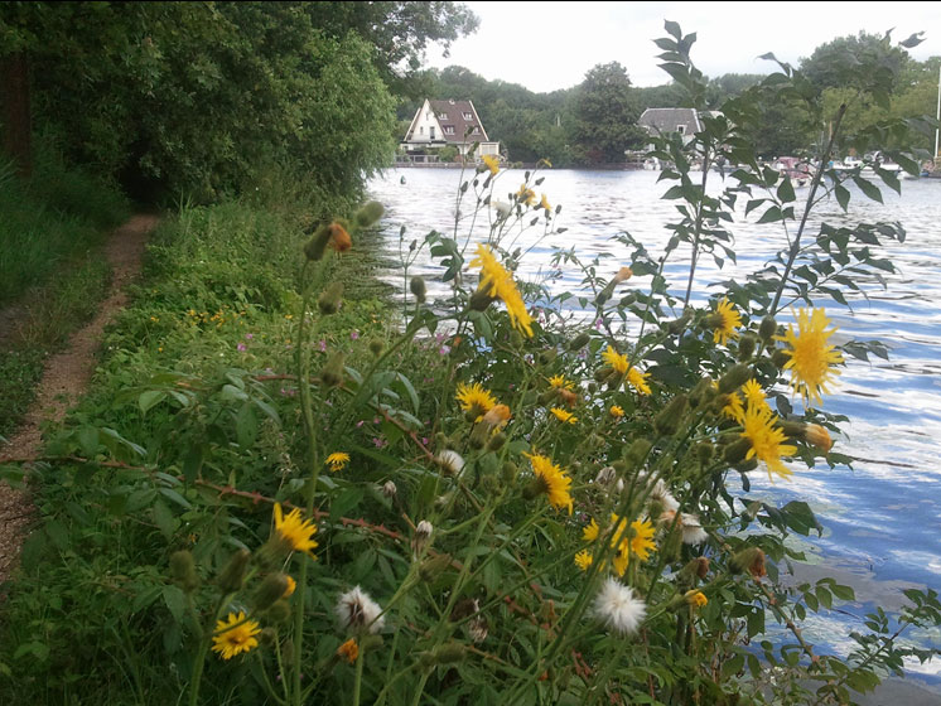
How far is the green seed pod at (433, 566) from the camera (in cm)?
81.4
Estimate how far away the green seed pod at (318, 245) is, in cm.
85.2
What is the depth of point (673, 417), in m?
0.811
